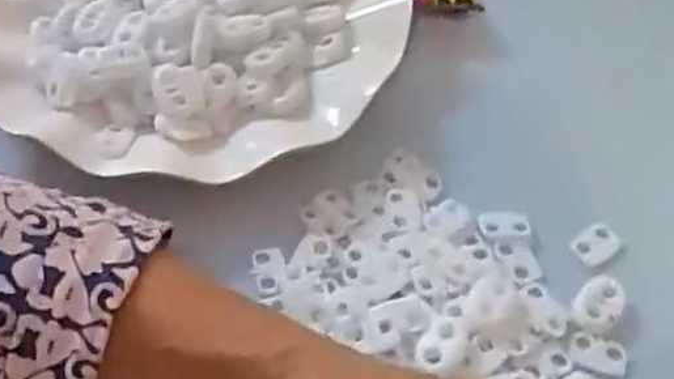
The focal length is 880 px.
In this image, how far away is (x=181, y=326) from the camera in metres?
0.257

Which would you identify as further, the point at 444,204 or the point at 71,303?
the point at 444,204

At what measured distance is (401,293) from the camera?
12.57 inches

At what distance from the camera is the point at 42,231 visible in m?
0.266

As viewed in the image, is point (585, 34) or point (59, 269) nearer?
point (59, 269)

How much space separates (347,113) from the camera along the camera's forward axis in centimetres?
34.8

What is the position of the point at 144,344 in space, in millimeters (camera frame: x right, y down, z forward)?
(-56, 45, 254)

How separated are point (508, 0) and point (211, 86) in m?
0.146

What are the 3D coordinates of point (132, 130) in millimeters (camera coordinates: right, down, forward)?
(-80, -23, 339)

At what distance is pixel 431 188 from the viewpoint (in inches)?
13.84

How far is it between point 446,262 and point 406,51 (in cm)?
9.2

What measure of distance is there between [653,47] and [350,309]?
0.606ft

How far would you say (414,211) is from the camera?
0.344 m

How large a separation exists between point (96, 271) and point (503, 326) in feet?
0.451

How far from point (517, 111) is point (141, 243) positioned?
0.567ft

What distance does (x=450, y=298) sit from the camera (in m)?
0.323

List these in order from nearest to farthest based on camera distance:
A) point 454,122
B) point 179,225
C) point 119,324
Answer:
point 119,324 → point 179,225 → point 454,122

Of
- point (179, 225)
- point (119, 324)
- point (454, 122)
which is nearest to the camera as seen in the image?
point (119, 324)

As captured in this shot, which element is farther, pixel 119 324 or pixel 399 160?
pixel 399 160

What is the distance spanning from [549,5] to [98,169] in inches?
8.33

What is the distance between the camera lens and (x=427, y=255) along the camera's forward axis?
332 millimetres

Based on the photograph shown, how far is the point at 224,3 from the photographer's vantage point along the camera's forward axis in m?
0.364

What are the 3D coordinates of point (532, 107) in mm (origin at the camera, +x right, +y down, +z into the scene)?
(77, -34, 375)
